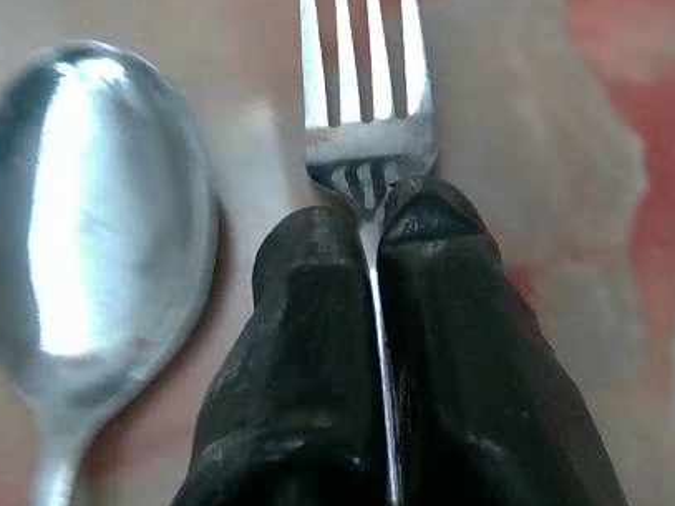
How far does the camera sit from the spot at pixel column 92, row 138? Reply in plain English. Looks like 11.8 cm.
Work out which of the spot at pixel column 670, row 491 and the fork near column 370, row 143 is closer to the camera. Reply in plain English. Going with the spot at pixel column 670, row 491.
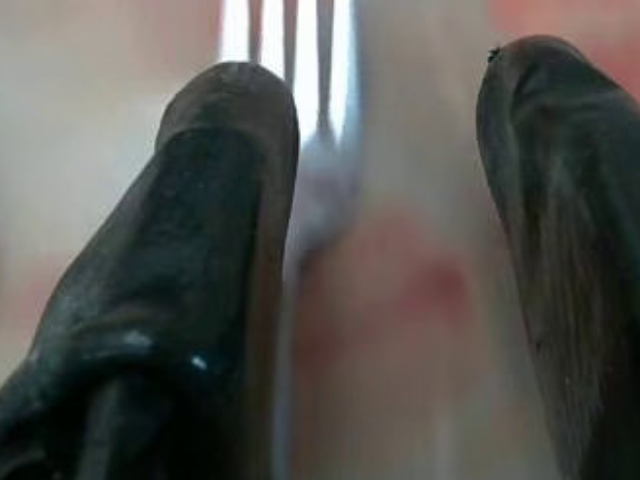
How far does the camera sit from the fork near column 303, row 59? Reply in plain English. Looks like 14.4 cm.
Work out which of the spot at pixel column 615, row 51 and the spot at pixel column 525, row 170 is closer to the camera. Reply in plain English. Going with the spot at pixel column 525, row 170.
